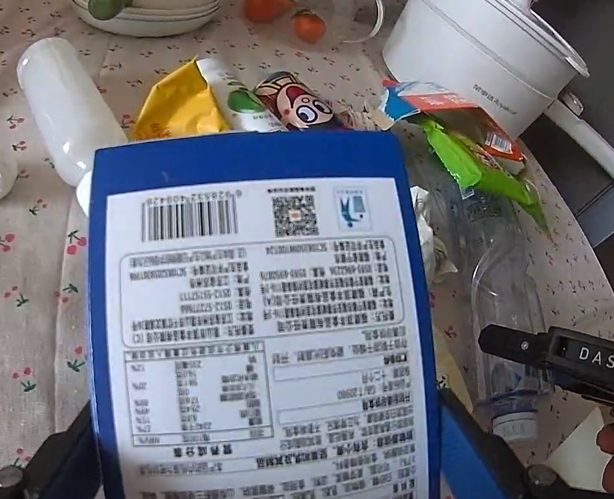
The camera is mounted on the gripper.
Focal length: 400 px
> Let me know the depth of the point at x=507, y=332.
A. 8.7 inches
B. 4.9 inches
A. 8.7 inches
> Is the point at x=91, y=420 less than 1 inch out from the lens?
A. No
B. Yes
A. No
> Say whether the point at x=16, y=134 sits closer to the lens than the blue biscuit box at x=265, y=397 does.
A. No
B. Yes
A. No
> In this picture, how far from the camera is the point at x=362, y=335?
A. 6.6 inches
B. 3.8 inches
B. 3.8 inches
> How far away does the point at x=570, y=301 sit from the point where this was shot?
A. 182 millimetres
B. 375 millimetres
B. 375 millimetres
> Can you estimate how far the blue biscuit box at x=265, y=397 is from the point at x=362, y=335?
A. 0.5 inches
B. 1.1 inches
B. 1.1 inches
